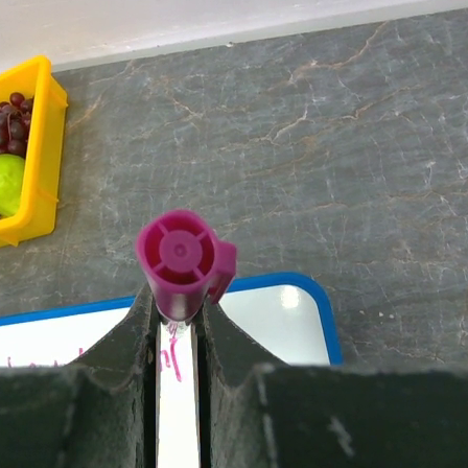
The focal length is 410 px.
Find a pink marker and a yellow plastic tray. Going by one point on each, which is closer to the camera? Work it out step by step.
Pink marker: pixel (188, 264), depth ≈ 8.2 cm
Yellow plastic tray: pixel (30, 78), depth ≈ 54.8 cm
Depths: 8.2 < 54.8
Answer: pink marker
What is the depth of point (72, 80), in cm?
58.5
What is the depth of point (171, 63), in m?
0.508
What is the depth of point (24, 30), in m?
0.595
